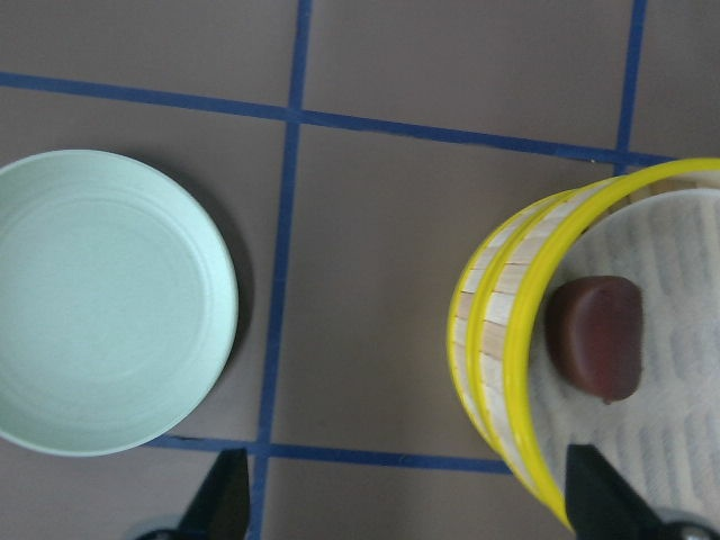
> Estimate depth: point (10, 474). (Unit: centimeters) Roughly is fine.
That's 35 cm.
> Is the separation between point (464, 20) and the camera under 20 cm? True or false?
false
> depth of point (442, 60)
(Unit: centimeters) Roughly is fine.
It's 38 cm away.
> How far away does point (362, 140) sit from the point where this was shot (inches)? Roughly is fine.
It's 15 in away.
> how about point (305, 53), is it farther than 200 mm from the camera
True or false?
true
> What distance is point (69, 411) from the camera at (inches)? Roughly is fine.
Looks like 14 in.
